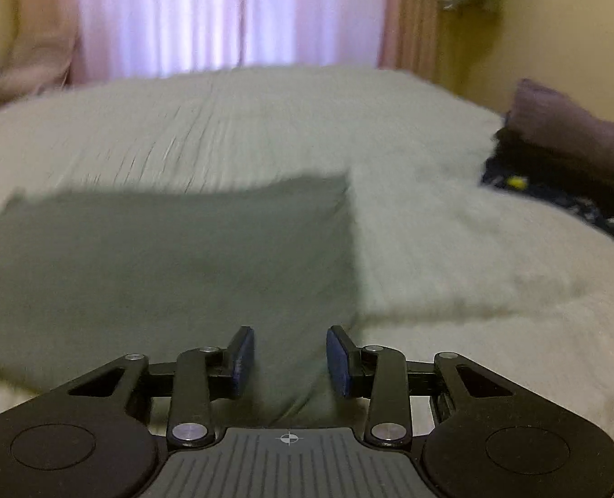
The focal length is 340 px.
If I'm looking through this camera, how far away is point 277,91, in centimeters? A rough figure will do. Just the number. 79
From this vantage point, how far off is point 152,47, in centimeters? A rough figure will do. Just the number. 144
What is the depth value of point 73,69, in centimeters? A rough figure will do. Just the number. 137
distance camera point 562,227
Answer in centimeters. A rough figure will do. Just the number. 31
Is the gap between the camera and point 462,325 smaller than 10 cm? no
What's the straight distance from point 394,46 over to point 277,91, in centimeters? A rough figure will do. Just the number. 116
